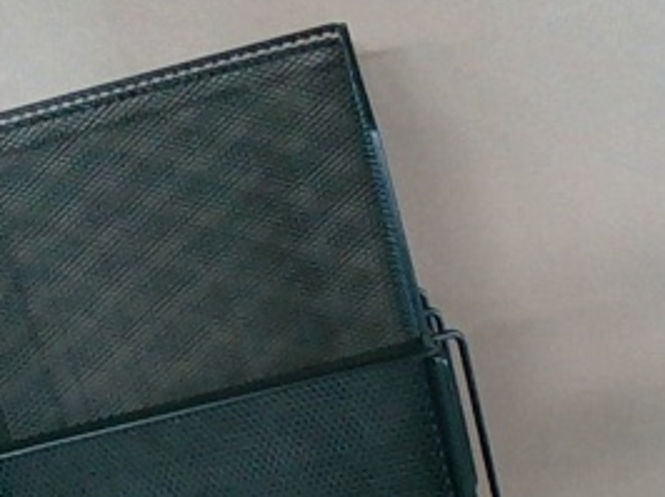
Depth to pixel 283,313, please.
About 51.5 cm from the camera.
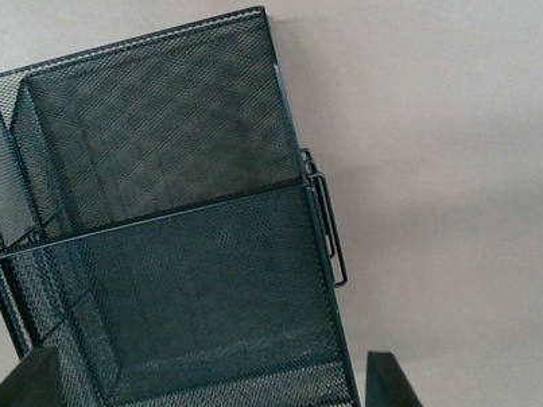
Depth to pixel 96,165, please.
About 51.4 cm from the camera.
